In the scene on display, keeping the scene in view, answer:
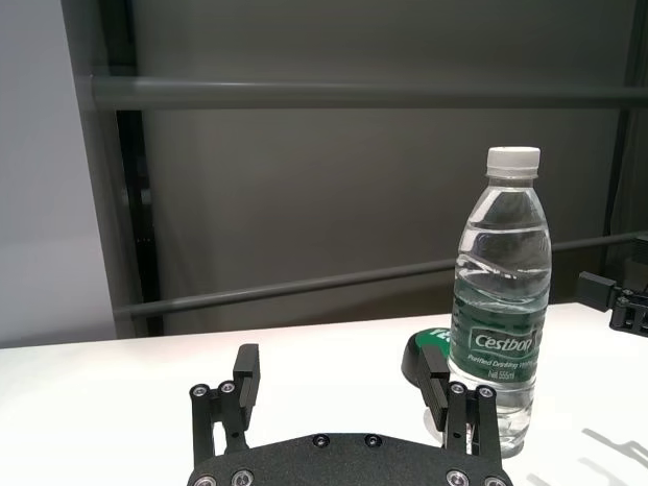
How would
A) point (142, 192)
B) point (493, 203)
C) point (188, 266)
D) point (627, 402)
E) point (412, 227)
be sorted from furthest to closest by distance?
point (412, 227), point (188, 266), point (142, 192), point (627, 402), point (493, 203)

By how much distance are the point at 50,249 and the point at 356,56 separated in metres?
0.695

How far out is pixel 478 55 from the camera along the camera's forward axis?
969 millimetres

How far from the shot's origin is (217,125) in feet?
2.669

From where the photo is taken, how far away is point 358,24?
85.7 cm

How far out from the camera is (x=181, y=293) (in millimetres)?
880

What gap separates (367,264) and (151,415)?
0.718 meters

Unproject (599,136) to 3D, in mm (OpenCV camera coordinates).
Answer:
(777, -302, 1156)

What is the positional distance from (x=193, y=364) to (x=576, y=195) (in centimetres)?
118.3

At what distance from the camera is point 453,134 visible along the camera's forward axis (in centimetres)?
99.4

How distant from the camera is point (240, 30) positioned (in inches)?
30.91

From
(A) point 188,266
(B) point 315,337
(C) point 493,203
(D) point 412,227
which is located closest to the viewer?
(C) point 493,203

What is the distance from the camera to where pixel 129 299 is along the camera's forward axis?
66.5 cm

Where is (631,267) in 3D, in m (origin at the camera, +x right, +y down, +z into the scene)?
(0.760, 0.061, 1.011)

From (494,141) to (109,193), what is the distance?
0.891 meters

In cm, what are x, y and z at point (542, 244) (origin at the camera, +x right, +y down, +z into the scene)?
(13.8, 0.1, 25.9)

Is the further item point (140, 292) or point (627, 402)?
point (140, 292)

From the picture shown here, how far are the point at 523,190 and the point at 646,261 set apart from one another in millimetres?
100

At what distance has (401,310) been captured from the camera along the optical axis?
3.559 feet

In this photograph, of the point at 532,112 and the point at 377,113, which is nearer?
the point at 377,113

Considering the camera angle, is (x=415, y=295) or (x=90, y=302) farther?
(x=415, y=295)

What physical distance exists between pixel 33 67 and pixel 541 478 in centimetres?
56.9

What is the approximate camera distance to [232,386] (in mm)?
146
